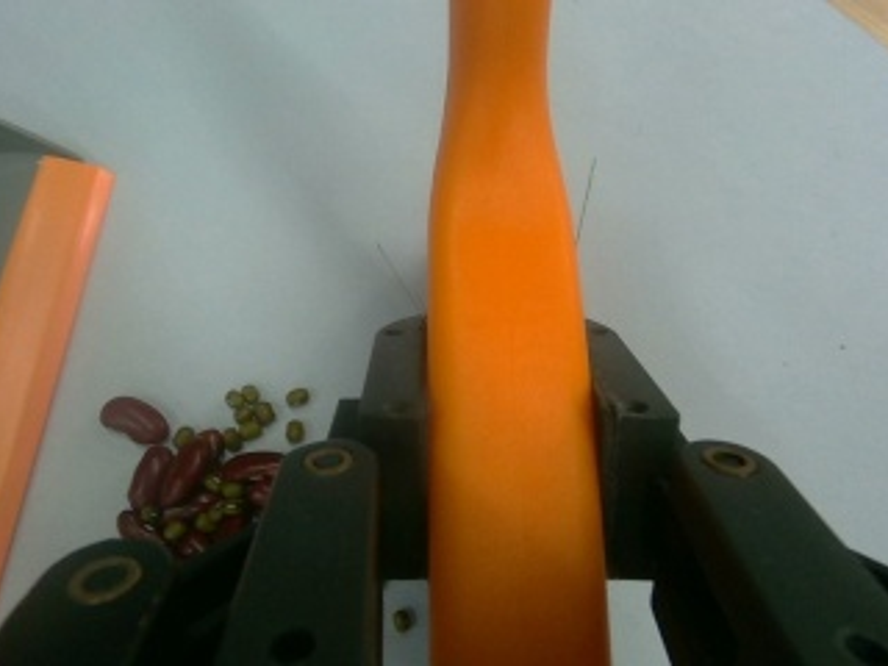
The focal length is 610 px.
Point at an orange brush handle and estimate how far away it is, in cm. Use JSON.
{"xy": [517, 561], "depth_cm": 7.3}
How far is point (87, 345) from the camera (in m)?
0.147
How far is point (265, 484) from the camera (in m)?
0.134
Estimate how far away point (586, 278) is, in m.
0.164
